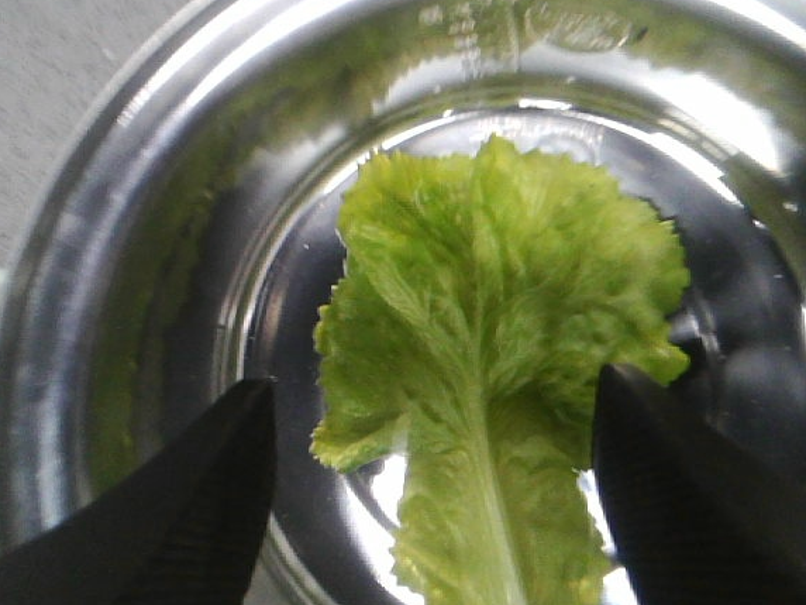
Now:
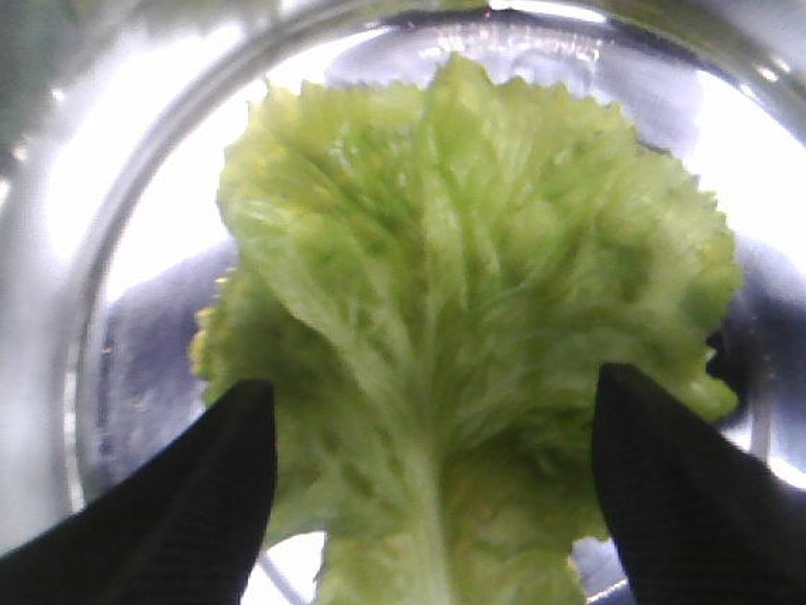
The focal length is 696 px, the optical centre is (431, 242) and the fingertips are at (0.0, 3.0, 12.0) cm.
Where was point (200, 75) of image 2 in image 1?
[321, 153]
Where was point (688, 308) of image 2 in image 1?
[652, 297]
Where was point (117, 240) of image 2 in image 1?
[265, 259]
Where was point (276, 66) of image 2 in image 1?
[372, 147]
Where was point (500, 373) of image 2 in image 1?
[526, 339]
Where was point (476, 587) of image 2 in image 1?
[513, 490]
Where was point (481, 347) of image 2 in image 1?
[513, 323]
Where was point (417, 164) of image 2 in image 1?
[469, 206]
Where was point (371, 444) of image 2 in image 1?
[439, 390]
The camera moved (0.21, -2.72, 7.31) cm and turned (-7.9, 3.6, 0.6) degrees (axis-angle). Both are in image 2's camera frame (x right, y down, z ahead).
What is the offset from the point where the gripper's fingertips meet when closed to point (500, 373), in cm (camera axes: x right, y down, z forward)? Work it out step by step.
In image 1: (526, 339)
Lens distortion: small
Corrected for the turn = (526, 339) rotated by (7.9, -3.6, -0.6) degrees = (482, 241)
Parallax in y = 241 - 373 = -132 px
Pixels from centre = 241 - 242 = -1 px
Depth = (focal length * move down - pixels from centre * move ahead) / parallax = (696 * (-2.72) - (-1) * 7.31) / (-132) = (-1893.12 - (-7.31)) / (-132) = -1885.81 / (-132) = 14.3 cm
Right of the camera = (x - centre x) * depth / focal length = (500 - 431) * 14.3 / 696 = 1.4 cm
Down from the camera = (y - centre y) * depth / focal length = (373 - 242) * 14.3 / 696 = 2.7 cm
From the fingertips = (right, down, depth) - fingertips = (1.4, 2.7, 14.3) - (0.0, 3.0, 12.0) = (1.4, -0.3, 2.3) cm
Between the fingers? no
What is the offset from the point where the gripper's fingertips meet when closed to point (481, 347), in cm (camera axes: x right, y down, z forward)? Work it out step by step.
In image 1: (513, 323)
Lens distortion: small
Corrected for the turn = (513, 323) rotated by (7.9, -3.6, -0.6) degrees = (469, 226)
Parallax in y = 226 - 347 = -121 px
Pixels from centre = 226 - 242 = -16 px
Depth = (focal length * move down - pixels from centre * move ahead) / parallax = (696 * (-2.72) - (-16) * 7.31) / (-121) = (-1893.12 - (-116.96)) / (-121) = -1776.16 / (-121) = 14.7 cm
Right of the camera = (x - centre x) * depth / focal length = (481 - 431) * 14.7 / 696 = 1.1 cm
Down from the camera = (y - centre y) * depth / focal length = (347 - 242) * 14.7 / 696 = 2.2 cm
From the fingertips = (right, down, depth) - fingertips = (1.1, 2.2, 14.7) - (0.0, 3.0, 12.0) = (1.1, -0.8, 2.7) cm
Between the fingers? no
